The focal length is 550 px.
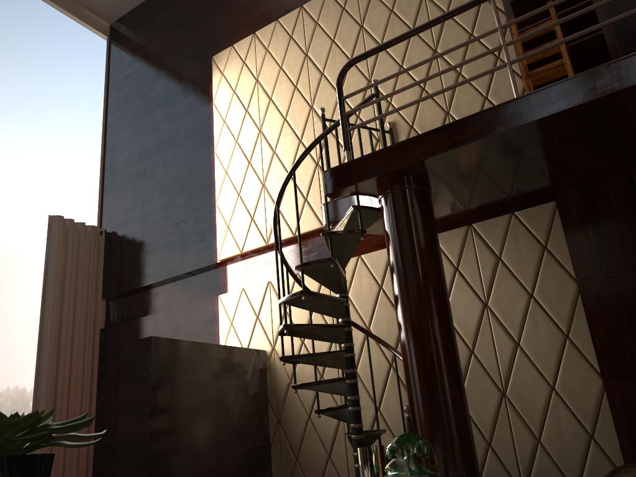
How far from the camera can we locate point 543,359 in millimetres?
3445

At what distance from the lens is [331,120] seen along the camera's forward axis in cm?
423

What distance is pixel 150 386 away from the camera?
3.57m

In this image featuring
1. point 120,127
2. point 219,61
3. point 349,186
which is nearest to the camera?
point 349,186

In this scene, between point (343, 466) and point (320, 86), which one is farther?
point (320, 86)

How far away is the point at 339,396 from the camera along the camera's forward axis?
4.17m

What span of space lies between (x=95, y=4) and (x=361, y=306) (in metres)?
5.60

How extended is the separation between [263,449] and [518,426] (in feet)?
6.41

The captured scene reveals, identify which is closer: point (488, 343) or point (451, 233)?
point (488, 343)

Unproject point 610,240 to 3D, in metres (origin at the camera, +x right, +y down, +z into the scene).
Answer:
(1.80, 0.01, 3.40)

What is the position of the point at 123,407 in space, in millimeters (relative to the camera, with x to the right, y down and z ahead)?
(-1289, 1124, 3659)

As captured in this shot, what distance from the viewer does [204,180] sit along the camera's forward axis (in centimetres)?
565

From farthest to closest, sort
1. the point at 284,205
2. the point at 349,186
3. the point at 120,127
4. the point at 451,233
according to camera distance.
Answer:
the point at 120,127 > the point at 284,205 > the point at 451,233 > the point at 349,186

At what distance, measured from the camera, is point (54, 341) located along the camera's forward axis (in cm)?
550

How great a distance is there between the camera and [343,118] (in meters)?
3.50

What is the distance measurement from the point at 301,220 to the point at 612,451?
2814mm

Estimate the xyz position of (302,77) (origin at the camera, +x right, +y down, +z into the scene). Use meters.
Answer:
(-0.14, -1.52, 5.21)

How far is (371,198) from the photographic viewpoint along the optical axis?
12.1 feet

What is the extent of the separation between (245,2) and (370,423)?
4559 millimetres

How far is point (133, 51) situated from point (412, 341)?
5.75m

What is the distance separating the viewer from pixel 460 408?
2814mm

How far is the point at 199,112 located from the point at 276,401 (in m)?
3.23

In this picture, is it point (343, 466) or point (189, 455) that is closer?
point (189, 455)
